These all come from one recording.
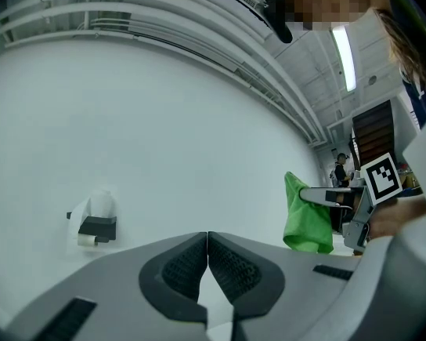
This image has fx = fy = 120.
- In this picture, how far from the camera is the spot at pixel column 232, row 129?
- ~964 mm
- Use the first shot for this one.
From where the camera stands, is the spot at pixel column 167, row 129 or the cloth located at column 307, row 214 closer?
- the cloth located at column 307, row 214
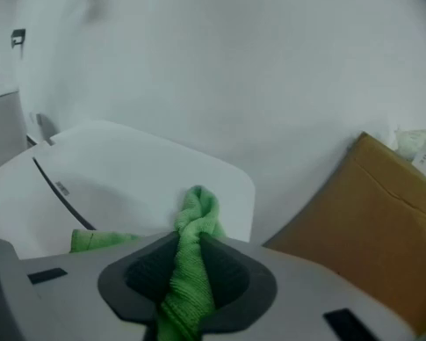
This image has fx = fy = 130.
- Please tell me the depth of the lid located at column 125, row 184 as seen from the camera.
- ~138 mm
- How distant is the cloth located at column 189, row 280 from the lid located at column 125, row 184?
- ~123 mm
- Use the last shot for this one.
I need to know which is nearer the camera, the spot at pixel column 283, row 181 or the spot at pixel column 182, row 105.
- the spot at pixel column 182, row 105
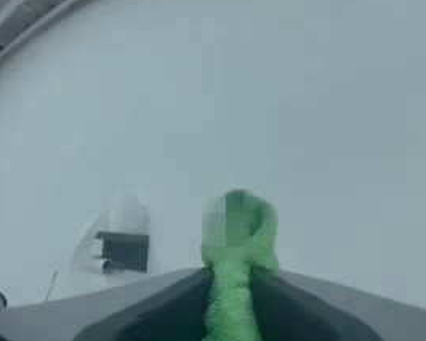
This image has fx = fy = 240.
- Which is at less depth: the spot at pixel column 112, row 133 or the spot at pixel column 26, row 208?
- the spot at pixel column 112, row 133
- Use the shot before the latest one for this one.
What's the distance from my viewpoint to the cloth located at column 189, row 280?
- ~86 mm
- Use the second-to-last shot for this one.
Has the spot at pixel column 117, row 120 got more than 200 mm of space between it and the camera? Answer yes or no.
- yes
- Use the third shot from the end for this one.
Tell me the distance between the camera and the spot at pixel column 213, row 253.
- ~92 mm
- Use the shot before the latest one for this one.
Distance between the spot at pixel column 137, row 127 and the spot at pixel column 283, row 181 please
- ~440 mm
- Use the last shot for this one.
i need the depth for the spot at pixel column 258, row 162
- ~587 mm
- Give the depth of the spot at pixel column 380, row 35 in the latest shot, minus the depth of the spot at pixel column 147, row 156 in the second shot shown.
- 323 mm
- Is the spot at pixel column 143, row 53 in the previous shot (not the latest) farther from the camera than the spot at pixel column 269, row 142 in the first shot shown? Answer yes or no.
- no
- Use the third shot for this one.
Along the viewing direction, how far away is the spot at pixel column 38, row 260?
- ~897 mm
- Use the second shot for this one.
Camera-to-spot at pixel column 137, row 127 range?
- ~347 mm
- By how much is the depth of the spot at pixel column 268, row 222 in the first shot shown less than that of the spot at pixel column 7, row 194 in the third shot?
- 333 mm
